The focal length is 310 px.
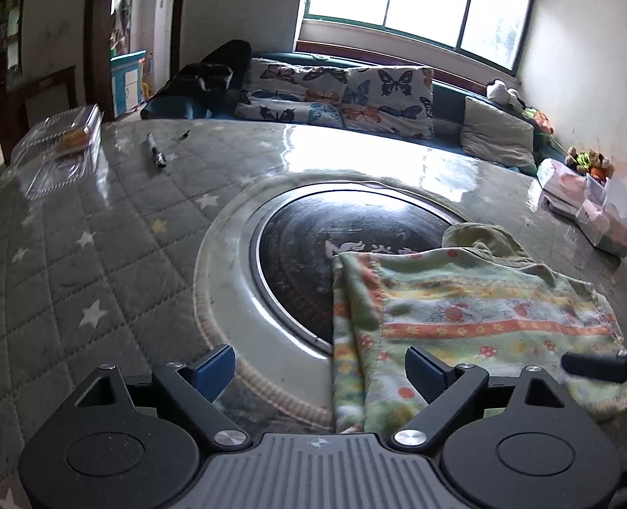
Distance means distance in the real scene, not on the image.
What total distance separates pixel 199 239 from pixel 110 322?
0.11 meters

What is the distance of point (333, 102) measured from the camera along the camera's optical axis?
1.65 metres

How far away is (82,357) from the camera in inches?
5.94

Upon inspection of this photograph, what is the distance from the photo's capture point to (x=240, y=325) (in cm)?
19.6

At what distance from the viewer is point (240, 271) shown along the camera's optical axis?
0.23m

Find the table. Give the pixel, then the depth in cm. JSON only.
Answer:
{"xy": [90, 253], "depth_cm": 22.3}

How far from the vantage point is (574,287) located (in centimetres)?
24.1

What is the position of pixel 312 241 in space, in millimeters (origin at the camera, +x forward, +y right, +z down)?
(276, -1, -12)

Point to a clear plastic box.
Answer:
[65,145]

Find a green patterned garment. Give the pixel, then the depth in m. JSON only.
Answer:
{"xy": [463, 315], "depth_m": 0.201}

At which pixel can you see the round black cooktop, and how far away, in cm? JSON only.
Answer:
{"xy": [310, 248], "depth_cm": 26.7}

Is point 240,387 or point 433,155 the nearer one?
point 240,387

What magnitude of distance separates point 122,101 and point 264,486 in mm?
3539

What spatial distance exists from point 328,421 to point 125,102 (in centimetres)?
357.9

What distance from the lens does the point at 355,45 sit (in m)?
2.10

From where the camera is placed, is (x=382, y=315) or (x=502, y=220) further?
(x=502, y=220)

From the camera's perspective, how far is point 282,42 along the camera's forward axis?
1654 millimetres

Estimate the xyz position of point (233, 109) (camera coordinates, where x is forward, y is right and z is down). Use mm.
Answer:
(1569, -451, -820)

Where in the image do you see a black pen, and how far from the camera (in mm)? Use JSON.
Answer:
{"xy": [156, 150], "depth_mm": 368}

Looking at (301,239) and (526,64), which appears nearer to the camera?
(301,239)

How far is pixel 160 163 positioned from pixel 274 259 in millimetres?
217

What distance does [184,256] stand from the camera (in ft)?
0.78
